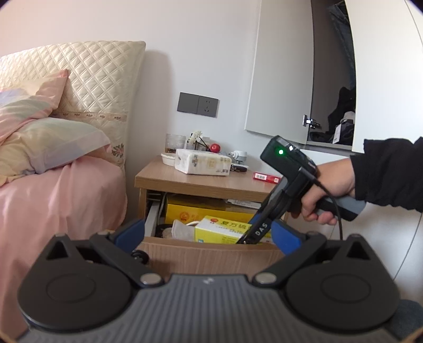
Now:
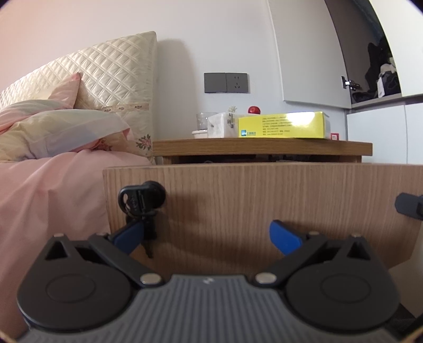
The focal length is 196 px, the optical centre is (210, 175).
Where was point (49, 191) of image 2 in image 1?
[67, 218]
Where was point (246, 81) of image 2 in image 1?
[215, 106]
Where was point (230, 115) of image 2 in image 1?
[195, 156]
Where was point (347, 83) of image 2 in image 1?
[308, 121]
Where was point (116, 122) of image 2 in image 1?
[100, 137]
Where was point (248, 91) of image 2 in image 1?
[215, 116]
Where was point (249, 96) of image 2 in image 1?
[215, 120]
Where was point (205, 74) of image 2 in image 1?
[181, 94]
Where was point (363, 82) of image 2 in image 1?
[324, 123]
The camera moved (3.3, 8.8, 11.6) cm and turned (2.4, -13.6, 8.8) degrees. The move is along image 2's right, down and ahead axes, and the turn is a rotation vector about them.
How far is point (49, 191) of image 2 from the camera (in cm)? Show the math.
Same point in image 1: (67, 218)
Lens distortion: too large to triangulate
Depth ≈ 16.7 cm
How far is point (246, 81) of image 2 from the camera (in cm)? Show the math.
Same point in image 1: (215, 106)
Lens distortion: too large to triangulate
Depth ≈ 70.3 cm
